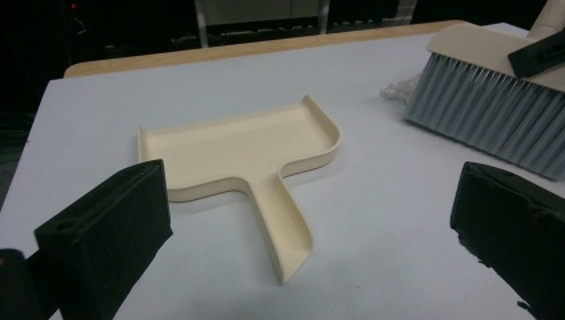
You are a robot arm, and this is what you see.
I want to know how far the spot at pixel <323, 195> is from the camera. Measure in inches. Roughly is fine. 9 in
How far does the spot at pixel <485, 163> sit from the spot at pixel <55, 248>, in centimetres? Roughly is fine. 32 cm
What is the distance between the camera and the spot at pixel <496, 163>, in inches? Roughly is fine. 11 in
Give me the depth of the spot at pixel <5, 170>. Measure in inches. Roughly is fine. 43 in
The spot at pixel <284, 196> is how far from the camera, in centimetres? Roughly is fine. 22 cm
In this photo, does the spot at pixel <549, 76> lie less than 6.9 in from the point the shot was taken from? no
